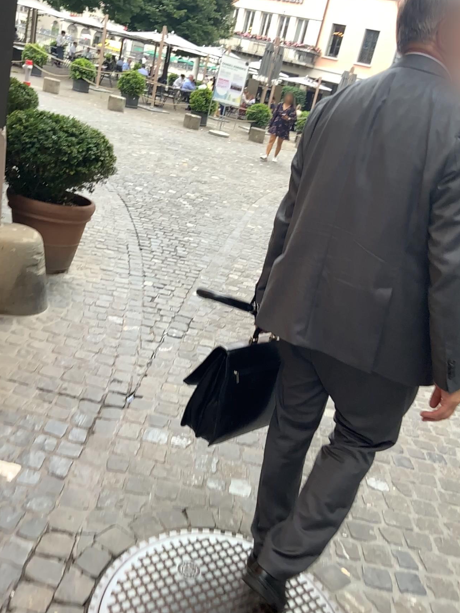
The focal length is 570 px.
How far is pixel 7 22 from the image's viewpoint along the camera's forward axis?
2.66 meters

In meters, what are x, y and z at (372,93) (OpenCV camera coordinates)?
(0.32, -0.48, 1.26)

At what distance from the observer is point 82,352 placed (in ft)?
9.33

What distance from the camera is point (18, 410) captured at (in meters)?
2.24

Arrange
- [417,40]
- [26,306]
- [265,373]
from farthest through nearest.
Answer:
[26,306], [265,373], [417,40]

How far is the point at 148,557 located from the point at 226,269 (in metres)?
3.08

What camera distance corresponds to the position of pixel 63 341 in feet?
9.47

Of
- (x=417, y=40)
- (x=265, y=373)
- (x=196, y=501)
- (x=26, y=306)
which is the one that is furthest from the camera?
(x=26, y=306)

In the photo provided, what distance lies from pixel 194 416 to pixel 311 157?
2.60 ft

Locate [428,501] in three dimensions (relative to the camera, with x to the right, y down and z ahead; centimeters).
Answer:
(79, 77, 226)

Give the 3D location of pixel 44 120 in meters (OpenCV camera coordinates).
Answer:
(-1.16, -1.17, 3.54)

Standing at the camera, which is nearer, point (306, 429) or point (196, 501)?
point (306, 429)

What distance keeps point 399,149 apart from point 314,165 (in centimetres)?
23

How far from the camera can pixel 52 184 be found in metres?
3.54

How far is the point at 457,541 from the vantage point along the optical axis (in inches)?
80.8

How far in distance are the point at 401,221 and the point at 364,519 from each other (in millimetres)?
1308

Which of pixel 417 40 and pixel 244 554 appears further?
pixel 244 554

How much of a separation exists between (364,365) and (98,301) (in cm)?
247

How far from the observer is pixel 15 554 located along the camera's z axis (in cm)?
161

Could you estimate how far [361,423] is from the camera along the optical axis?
1.50 m

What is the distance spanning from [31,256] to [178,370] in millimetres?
979

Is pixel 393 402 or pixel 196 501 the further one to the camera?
pixel 196 501

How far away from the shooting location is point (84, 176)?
3523mm
